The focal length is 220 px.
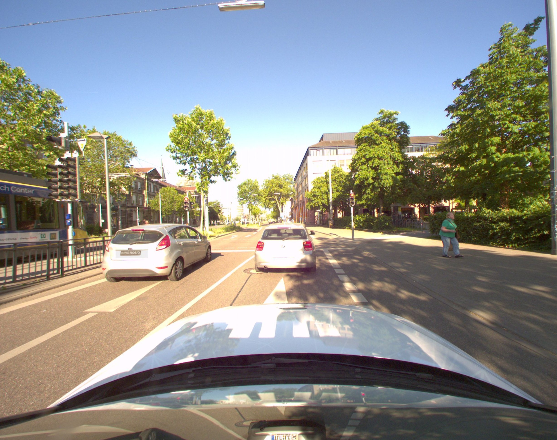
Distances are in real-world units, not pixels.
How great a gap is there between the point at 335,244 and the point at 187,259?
9.42 metres

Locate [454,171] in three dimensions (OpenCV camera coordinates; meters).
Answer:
(8.91, -2.41, 10.76)

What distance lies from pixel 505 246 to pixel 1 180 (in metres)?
19.6

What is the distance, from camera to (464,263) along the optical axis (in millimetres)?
6296

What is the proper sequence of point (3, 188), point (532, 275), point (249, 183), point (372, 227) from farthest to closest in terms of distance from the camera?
point (249, 183)
point (372, 227)
point (3, 188)
point (532, 275)

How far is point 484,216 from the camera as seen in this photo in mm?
9666

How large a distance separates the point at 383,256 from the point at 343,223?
73.4ft

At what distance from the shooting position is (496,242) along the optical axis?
9.28 meters

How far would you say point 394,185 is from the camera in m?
19.3

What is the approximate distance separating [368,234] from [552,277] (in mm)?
13673

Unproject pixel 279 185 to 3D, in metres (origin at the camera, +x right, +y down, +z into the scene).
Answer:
(0.29, -12.53, 79.66)

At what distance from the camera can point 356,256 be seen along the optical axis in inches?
343

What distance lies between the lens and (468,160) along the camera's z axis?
37.4 ft

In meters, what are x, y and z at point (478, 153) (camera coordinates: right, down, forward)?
(9.06, -2.96, 9.55)

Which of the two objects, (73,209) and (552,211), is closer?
(552,211)

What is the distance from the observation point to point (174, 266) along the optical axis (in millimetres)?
5526

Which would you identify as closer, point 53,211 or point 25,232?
point 25,232

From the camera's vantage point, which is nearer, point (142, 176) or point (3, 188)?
point (3, 188)

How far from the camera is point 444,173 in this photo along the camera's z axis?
463 inches

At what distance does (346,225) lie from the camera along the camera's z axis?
28942 millimetres

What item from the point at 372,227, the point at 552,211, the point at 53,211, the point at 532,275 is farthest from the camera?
the point at 372,227

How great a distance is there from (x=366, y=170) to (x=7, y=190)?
22435mm

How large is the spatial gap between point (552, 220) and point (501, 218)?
2.33m
